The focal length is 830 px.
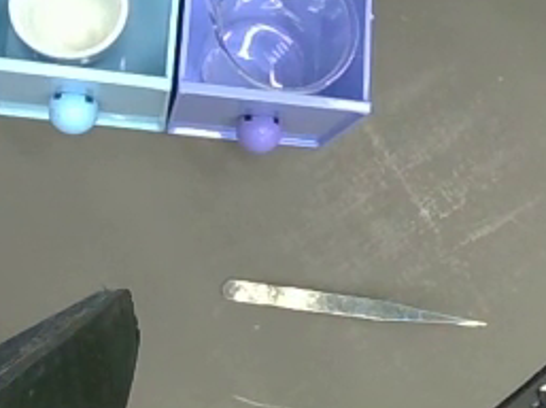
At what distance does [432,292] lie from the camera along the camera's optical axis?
39.5 centimetres

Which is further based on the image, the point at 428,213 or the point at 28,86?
the point at 428,213

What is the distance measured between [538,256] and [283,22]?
6.72 inches

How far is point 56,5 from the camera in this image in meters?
0.348

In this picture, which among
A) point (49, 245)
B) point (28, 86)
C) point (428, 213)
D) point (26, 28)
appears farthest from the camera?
point (428, 213)

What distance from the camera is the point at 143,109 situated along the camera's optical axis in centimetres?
35.1

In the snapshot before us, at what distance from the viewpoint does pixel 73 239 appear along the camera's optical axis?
0.371 meters

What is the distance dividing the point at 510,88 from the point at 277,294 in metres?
0.160

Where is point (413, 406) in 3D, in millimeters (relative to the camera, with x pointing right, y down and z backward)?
(66, 96, -386)

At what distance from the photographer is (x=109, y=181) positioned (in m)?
0.377

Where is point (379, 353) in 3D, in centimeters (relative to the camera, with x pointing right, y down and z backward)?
(5.0, 7.0, -38.7)

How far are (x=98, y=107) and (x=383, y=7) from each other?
6.10 inches

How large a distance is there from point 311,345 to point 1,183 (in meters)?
0.153

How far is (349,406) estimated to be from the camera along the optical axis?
1.251ft

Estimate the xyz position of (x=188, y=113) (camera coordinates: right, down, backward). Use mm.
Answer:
(-34, -37, -349)

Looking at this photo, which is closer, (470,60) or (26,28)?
(26,28)

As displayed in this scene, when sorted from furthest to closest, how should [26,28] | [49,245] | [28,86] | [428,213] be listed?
[428,213] > [49,245] > [26,28] > [28,86]

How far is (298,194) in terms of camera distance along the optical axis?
1.283ft

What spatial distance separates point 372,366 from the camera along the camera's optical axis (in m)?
0.385

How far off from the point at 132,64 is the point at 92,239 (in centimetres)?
8.0

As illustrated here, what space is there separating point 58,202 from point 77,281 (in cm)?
3.5

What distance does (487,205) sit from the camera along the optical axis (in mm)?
406

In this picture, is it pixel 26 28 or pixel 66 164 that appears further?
pixel 66 164
